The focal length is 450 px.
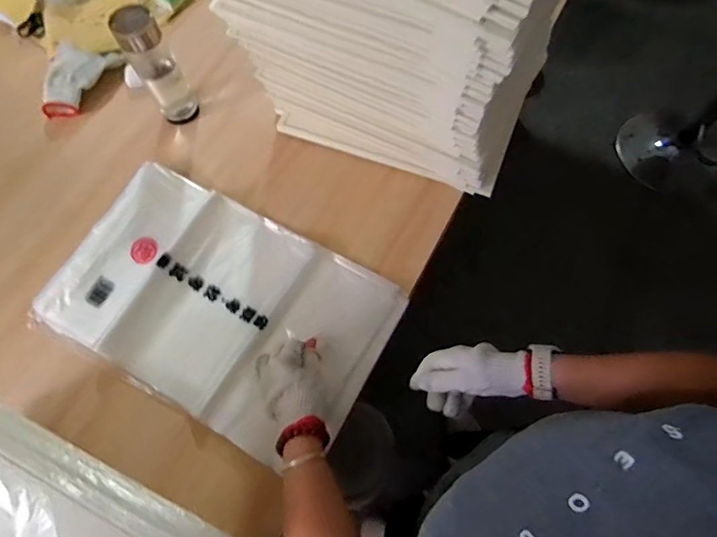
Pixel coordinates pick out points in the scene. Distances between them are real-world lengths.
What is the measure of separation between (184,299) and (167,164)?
258 mm

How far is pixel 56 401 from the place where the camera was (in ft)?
2.05

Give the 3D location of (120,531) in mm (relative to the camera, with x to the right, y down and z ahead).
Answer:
(-208, 230, 394)

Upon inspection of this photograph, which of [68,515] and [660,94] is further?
[660,94]

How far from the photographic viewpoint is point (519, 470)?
308mm

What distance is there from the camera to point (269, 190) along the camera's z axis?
2.486 ft

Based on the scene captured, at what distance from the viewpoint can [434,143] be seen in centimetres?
63.9

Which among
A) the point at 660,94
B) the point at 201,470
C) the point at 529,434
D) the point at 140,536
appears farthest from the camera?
the point at 660,94

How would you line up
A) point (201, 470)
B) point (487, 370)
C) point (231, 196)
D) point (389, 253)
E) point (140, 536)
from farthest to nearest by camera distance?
1. point (231, 196)
2. point (389, 253)
3. point (201, 470)
4. point (487, 370)
5. point (140, 536)

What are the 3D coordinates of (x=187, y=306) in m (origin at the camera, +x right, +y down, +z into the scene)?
(-0.253, 0.056, 0.668)

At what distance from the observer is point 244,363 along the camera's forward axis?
613 mm

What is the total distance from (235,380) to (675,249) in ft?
5.28

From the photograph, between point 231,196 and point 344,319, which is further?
point 231,196

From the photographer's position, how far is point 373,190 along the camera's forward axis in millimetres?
740

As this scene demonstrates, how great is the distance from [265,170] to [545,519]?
2.128ft

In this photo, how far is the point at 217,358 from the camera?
2.107 feet

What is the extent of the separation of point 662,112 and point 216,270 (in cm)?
168.2

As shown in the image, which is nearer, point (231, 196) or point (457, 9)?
point (457, 9)

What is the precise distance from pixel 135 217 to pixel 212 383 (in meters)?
0.30

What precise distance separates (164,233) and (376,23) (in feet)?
1.46

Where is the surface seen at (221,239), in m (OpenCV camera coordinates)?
(-0.209, -0.044, 0.686)

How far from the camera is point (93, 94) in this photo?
82.7cm

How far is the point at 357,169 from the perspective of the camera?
75.9 centimetres
